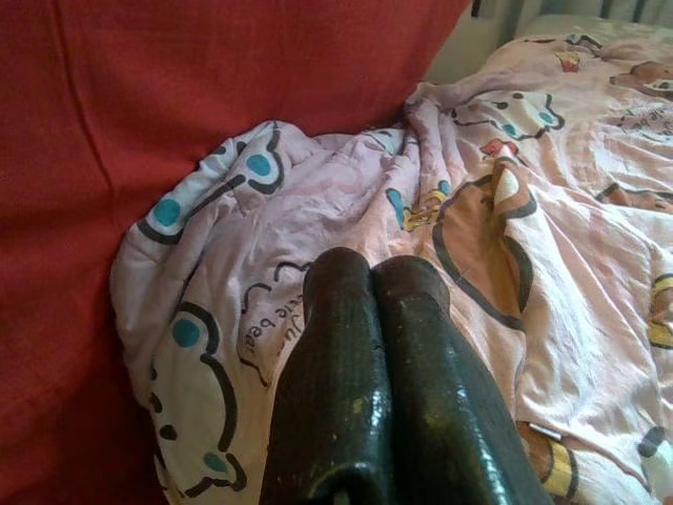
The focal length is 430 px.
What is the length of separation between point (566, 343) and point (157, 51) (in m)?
0.378

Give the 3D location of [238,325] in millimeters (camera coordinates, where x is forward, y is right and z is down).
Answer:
(394, -96, 68)

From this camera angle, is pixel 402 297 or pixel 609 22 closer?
pixel 402 297

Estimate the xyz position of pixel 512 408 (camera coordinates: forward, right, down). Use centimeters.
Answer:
(30.3, 12.4, 11.3)

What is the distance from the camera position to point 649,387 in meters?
0.345

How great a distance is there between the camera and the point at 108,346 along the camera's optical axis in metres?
0.430

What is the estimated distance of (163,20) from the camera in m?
0.284

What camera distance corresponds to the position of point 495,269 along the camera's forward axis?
0.366 m

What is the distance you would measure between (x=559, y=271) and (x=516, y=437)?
34.9 centimetres

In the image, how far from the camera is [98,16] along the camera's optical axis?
0.246m

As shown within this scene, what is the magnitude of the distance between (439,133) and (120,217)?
490 millimetres

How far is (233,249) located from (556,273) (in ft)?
0.958

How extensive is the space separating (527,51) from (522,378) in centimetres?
91.1

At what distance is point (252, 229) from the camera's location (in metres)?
0.410

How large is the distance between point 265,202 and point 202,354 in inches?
6.25

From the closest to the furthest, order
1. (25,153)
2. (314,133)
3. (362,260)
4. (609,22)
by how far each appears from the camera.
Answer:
(362,260) < (25,153) < (314,133) < (609,22)

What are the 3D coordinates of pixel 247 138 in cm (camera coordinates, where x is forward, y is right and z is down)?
(46.8, -10.4, -12.8)

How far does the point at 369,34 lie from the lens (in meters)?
0.519

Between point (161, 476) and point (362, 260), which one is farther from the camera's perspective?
point (161, 476)

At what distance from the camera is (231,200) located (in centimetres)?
41.6

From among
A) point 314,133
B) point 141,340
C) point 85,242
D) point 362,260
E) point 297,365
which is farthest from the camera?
point 314,133

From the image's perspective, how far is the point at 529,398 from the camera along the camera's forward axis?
12.14 inches

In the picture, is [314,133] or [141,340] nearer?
[141,340]
